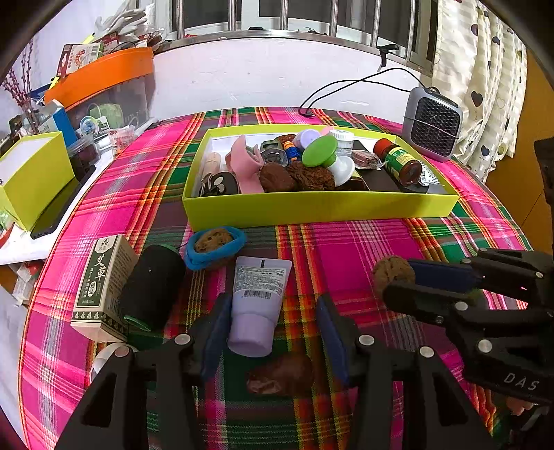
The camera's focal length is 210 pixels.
In reality, the lavender tube is 26 millimeters wide.
Along the camera's viewing axis, the lavender tube is 107 millimeters out.
